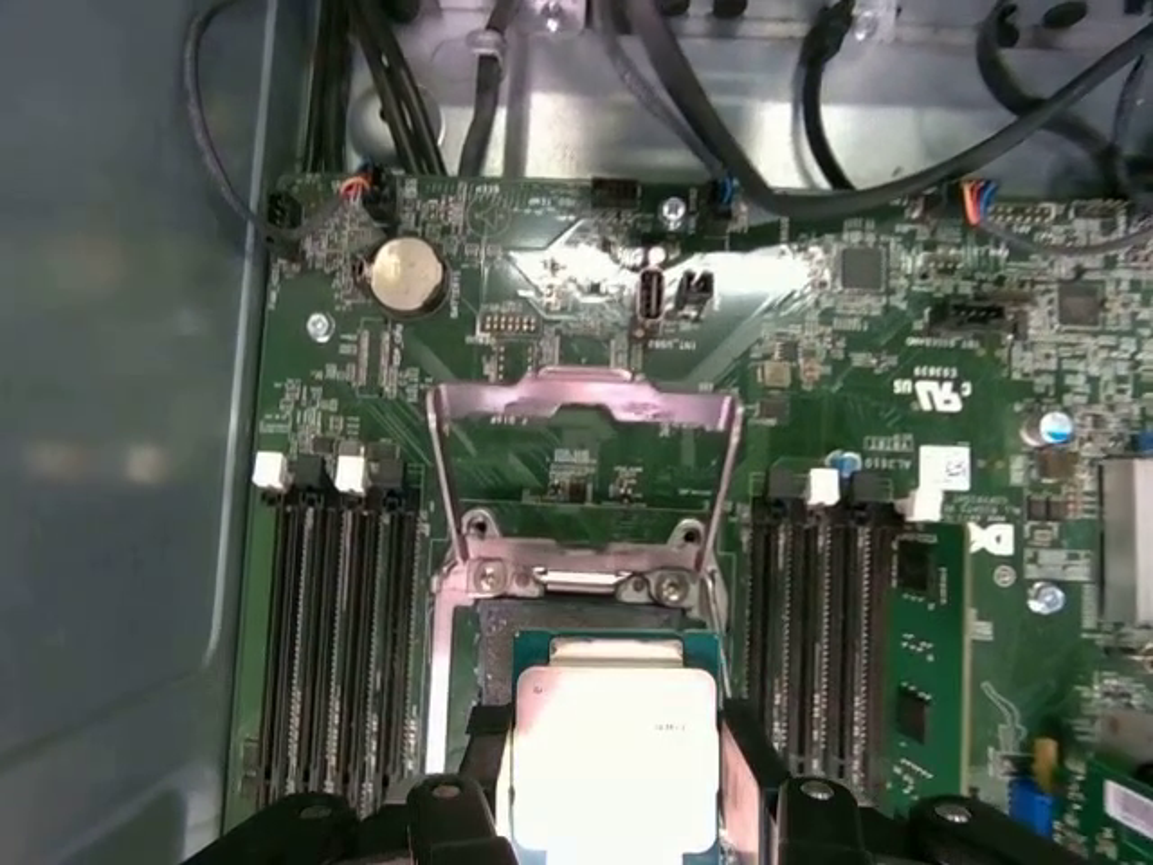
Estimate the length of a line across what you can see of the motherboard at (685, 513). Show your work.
Real span ≈ 22.3 cm
Endpoints: (255, 495), (1139, 532)
Span in pixels = sqrt((1139 - 255)^2 + (532 - 495)^2) = 885 px
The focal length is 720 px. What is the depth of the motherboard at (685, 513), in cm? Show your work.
Distance from the camera = focal length * real span / span in pixels = 720 * 22.3 / 885 = 18.1 cm
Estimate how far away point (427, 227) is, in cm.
19.6
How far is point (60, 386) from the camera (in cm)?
12.2
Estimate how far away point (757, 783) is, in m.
0.116
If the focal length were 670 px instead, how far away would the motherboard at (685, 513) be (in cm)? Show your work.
Distance from the camera = focal length * real span / span in pixels = 670 * 22.3 / 885 = 16.9 cm
